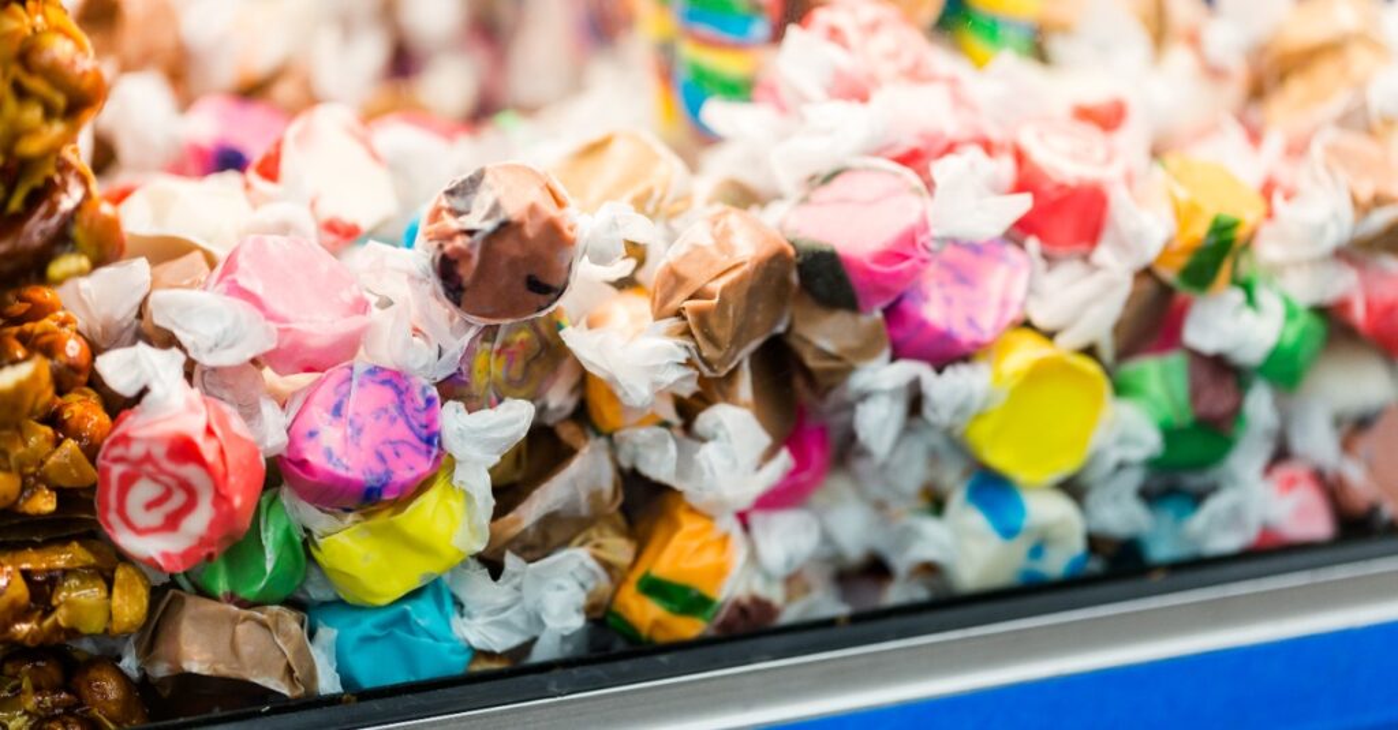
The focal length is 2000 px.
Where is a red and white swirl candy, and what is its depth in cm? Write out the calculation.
Pixel: (178, 482)
Endpoints: (141, 561), (216, 400)
Size in pixels = sqrt((216 - 141)^2 + (561 - 400)^2) = 178 px
Physical size: about 2.5 cm
Depth = focal length * physical size / size in pixels = 2000 * 2.5 / 178 = 28.1 cm
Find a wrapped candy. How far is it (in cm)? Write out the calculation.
Pixel: (418, 517)
Endpoints: (335, 587), (533, 414)
Size in pixels = sqrt((533 - 335)^2 + (587 - 414)^2) = 263 px
Physical size: about 4.0 cm
Depth = focal length * physical size / size in pixels = 2000 * 4.0 / 263 = 30.4 cm
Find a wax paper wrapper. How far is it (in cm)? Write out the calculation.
Pixel: (725, 287)
Endpoints: (705, 373), (746, 213)
Size in pixels = sqrt((746 - 705)^2 + (373 - 213)^2) = 165 px
Physical size: about 2.6 cm
Depth = focal length * physical size / size in pixels = 2000 * 2.6 / 165 = 31.5 cm
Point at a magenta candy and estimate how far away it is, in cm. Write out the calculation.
Pixel: (296, 300)
Endpoints: (236, 246), (355, 352)
Size in pixels = sqrt((355 - 236)^2 + (352 - 246)^2) = 159 px
Physical size: about 2.4 cm
Depth = focal length * physical size / size in pixels = 2000 * 2.4 / 159 = 30.2 cm
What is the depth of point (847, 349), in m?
0.328
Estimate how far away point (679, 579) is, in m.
0.330
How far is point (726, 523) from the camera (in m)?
0.337
